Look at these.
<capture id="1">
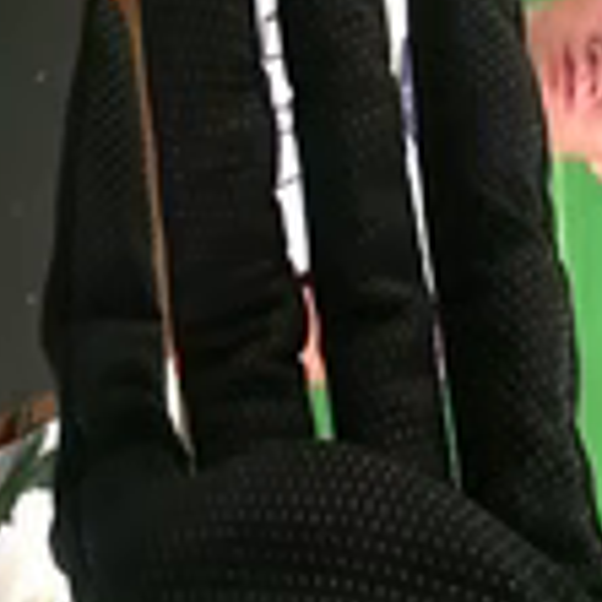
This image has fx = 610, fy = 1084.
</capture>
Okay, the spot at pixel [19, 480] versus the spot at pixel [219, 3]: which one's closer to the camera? spot at pixel [219, 3]
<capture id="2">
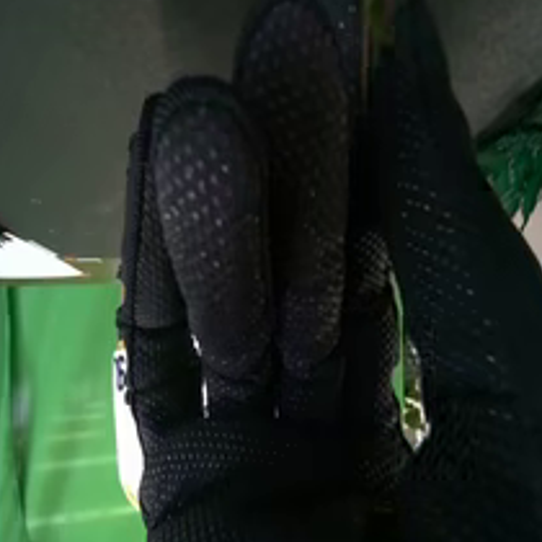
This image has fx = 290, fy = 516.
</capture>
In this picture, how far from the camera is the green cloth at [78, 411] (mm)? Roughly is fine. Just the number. 1066
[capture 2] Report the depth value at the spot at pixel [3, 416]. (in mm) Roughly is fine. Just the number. 1019
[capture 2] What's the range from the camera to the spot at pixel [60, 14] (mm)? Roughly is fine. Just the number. 92
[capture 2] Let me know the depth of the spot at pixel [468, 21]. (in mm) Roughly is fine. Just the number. 108
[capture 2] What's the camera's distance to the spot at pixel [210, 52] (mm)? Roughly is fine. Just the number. 107
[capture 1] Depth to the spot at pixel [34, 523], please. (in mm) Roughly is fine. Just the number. 280
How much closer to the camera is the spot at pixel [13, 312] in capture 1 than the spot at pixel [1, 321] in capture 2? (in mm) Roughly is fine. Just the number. 768
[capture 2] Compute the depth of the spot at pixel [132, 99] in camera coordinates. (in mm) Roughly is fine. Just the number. 123
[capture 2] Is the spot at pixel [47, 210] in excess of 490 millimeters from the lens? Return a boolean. False
